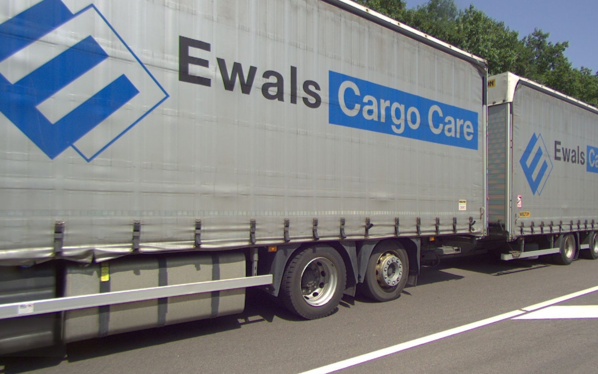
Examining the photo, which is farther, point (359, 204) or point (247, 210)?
point (359, 204)

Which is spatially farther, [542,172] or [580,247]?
[580,247]

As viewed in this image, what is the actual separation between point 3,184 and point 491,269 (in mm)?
8067

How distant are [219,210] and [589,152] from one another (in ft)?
34.5

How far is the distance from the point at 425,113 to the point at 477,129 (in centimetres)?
159

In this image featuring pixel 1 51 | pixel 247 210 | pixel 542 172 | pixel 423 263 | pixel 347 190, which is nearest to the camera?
pixel 1 51

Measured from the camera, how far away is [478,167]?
664cm

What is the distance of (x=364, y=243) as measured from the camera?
532 centimetres

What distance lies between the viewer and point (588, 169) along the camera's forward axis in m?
9.65

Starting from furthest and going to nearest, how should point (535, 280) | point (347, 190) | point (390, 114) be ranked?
point (535, 280) > point (390, 114) > point (347, 190)

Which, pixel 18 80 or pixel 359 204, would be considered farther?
pixel 359 204

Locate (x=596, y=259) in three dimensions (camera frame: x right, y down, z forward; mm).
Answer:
(7618, 1772, 9177)

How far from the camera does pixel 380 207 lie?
5.18 metres

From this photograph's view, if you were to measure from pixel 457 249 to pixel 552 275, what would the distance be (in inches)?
71.7

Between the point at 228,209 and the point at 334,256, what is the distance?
155 centimetres

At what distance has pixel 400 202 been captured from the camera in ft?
17.7

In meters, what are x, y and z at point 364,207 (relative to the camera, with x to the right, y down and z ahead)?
(0.91, 0.27, 5.02)

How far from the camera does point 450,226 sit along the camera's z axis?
6.17 meters

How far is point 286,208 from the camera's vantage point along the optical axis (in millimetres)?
4448

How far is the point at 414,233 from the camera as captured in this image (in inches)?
244

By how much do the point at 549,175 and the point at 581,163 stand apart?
1.89 metres

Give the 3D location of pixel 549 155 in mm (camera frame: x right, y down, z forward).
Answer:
(5892, -700, 8499)

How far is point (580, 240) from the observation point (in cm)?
954
